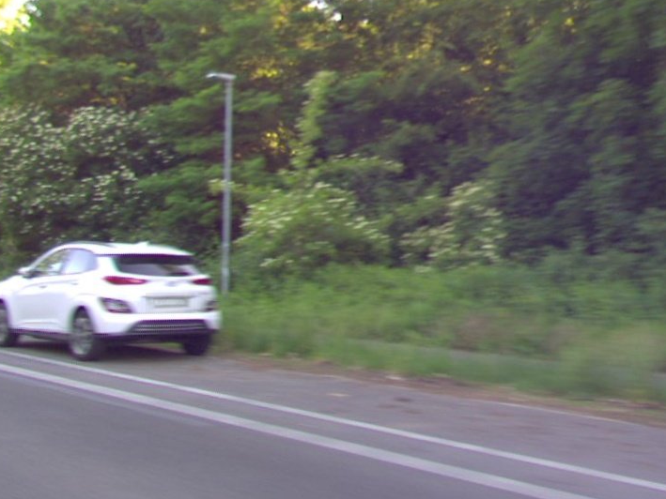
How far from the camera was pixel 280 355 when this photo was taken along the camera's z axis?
1363 cm

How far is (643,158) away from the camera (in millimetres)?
20215

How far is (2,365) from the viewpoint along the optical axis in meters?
13.3

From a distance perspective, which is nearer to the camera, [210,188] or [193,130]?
[210,188]

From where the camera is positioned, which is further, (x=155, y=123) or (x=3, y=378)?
(x=155, y=123)

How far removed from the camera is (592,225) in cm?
2028

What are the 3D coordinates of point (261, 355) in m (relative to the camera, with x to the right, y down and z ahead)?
(-0.96, 1.49, 14.07)

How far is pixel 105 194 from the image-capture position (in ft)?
93.9

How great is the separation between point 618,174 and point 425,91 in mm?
8536

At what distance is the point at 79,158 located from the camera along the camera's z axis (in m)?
29.0

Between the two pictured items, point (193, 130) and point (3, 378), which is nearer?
point (3, 378)

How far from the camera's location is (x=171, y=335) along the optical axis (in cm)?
1339

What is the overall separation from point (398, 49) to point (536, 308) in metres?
16.4

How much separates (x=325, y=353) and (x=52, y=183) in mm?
18311

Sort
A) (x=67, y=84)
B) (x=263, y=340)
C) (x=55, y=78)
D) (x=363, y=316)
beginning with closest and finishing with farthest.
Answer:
(x=263, y=340) < (x=363, y=316) < (x=55, y=78) < (x=67, y=84)

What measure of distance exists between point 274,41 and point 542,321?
15629 mm

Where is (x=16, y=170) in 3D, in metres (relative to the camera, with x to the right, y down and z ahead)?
(-8.69, -2.22, 28.95)

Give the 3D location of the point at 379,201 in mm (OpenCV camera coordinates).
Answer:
(1463, -1417, 28506)

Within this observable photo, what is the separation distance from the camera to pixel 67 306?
44.8 ft

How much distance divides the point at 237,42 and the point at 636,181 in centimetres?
1357

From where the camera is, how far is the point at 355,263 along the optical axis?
75.4 feet

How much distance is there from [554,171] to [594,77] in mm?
3270

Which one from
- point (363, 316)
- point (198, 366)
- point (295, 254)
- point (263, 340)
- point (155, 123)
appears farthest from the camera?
point (155, 123)
